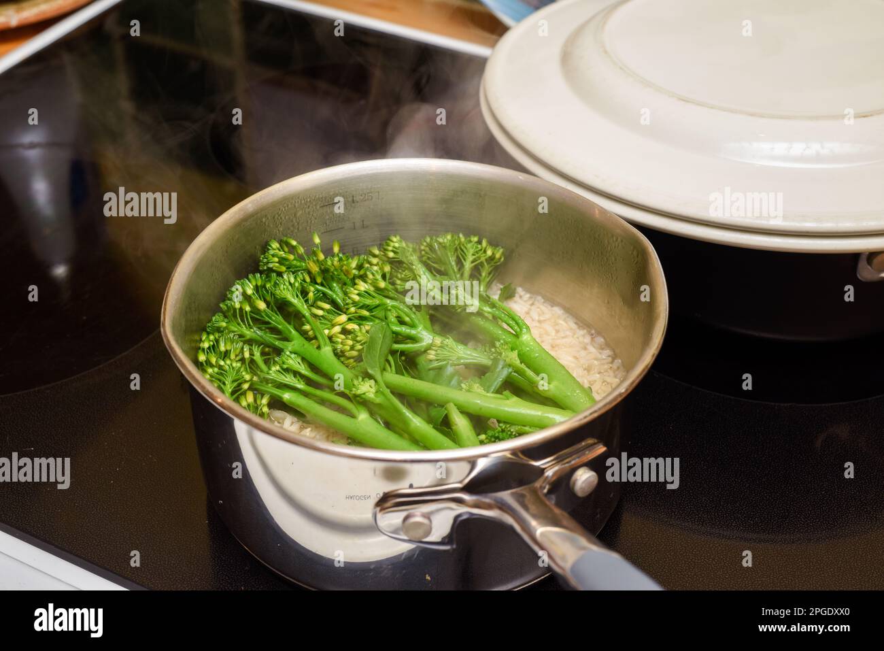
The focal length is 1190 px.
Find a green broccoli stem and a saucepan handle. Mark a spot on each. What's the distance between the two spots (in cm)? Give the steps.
Green broccoli stem: at (478, 403), depth: about 45.4 cm
Saucepan handle: at (568, 544), depth: about 36.5 cm
Offset in the image plane: about 4.5 cm
Depth offset = 45.4 - 36.5 = 8.9 cm
Total distance = sqrt(offset in the image plane^2 + depth offset^2) = sqrt(4.5^2 + 8.9^2) = 10.0 cm
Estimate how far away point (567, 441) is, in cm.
39.1
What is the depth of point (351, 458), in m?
0.377
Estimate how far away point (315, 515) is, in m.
0.407
